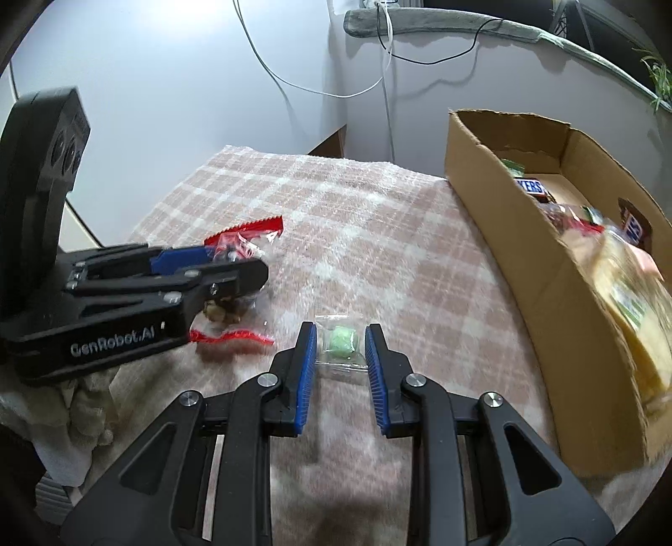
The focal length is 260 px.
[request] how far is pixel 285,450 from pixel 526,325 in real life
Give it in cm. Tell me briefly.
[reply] Approximately 14.2 centimeters.
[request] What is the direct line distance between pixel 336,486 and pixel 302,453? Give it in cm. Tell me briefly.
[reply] ~2.3 centimeters
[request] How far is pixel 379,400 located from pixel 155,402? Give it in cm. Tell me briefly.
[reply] About 13.7 centimeters.
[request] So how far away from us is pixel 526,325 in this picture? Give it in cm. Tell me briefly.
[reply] Its depth is about 11.3 centimeters.
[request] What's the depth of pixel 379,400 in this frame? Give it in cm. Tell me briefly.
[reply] That's 7.7 centimeters.
